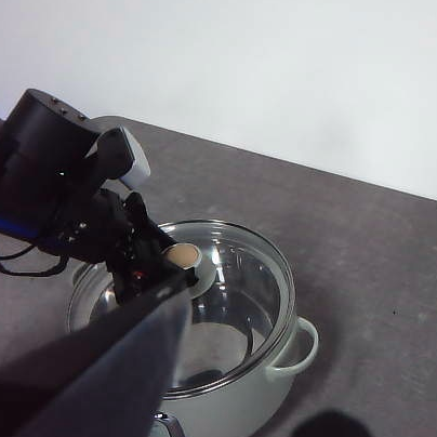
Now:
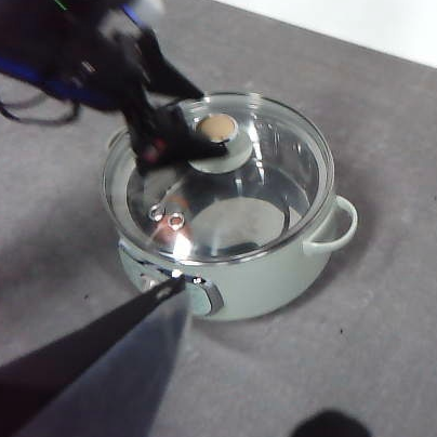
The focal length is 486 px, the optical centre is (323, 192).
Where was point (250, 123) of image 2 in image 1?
[213, 249]
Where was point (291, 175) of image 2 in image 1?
[253, 297]
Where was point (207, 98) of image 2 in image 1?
[172, 227]
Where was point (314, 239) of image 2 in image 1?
[277, 363]
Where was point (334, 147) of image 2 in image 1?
[295, 267]
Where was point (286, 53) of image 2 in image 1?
[247, 179]
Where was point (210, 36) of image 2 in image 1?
[174, 165]
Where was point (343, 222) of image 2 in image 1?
[305, 343]
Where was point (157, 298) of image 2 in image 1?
on the gripper
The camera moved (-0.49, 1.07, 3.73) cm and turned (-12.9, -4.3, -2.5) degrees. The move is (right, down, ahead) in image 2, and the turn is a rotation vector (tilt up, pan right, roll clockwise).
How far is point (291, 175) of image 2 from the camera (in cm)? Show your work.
In image 1: (253, 297)
Lens distortion: small
Without the rotation = (253, 297) rotated by (12.9, 4.3, 2.5) degrees = (289, 183)
Parallax in y = 183 - 175 = 8 px, too small to triangulate
Depth by eye ~ 60.4 cm
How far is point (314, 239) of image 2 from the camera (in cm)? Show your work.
In image 1: (277, 363)
Lens distortion: small
Without the rotation = (277, 363) rotated by (12.9, 4.3, 2.5) degrees = (310, 245)
Parallax in y = 245 - 239 = 6 px, too small to triangulate
Depth by eye ~ 48.8 cm
